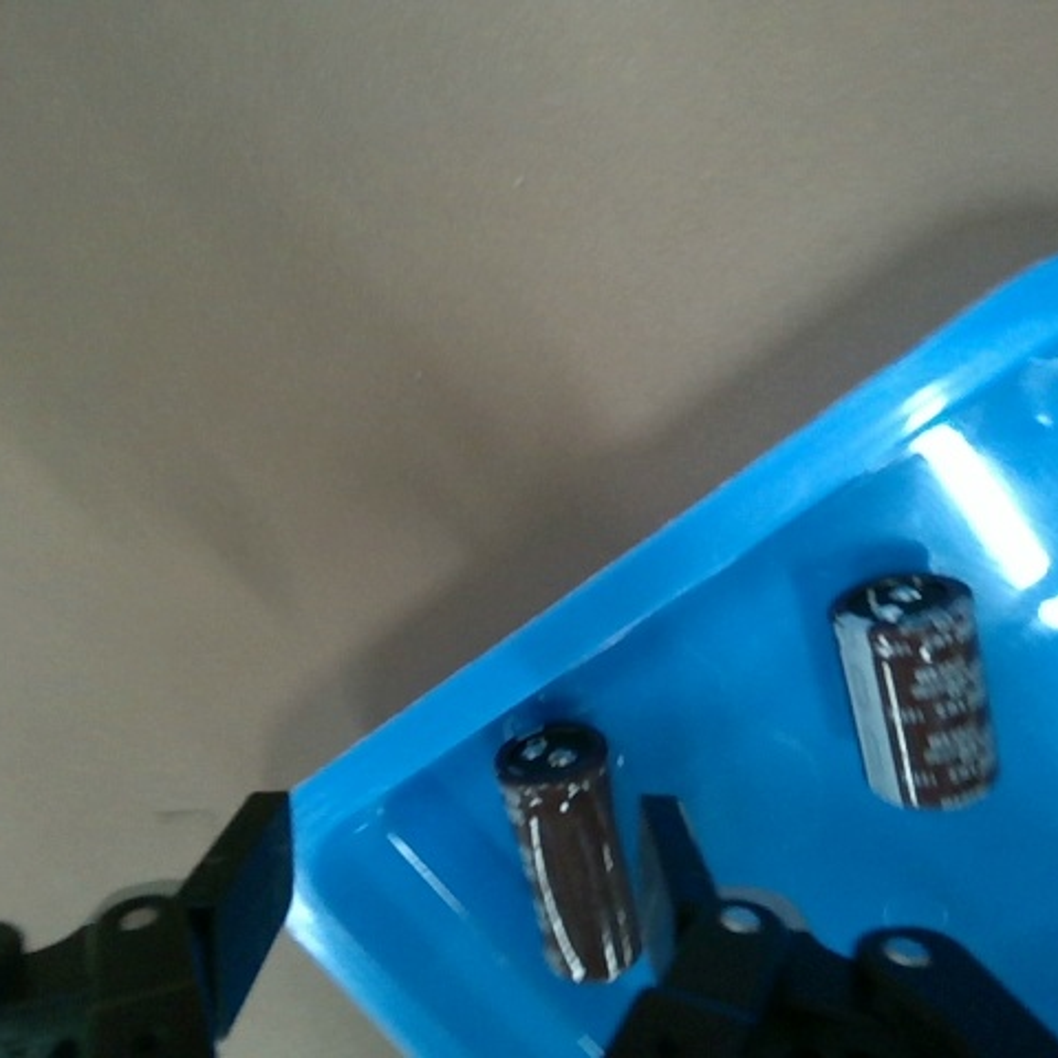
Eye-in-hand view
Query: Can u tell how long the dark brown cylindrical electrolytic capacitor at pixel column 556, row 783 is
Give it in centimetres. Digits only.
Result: 6.6
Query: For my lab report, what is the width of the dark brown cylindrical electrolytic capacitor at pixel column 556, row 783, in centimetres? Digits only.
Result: 2.5
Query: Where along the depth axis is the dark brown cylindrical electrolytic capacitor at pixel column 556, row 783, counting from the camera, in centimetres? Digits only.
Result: 20.5
